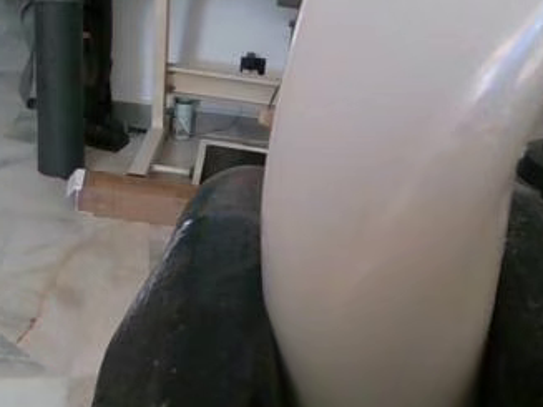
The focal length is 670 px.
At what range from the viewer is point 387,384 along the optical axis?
0.193 ft

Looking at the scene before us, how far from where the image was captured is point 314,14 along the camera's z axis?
0.207 feet

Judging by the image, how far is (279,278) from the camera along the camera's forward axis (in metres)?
0.060

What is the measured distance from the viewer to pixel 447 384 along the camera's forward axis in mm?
60

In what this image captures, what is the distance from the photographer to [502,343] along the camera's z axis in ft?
0.194

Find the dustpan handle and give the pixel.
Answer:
(434, 145)

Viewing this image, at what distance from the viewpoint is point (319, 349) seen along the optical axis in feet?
0.193
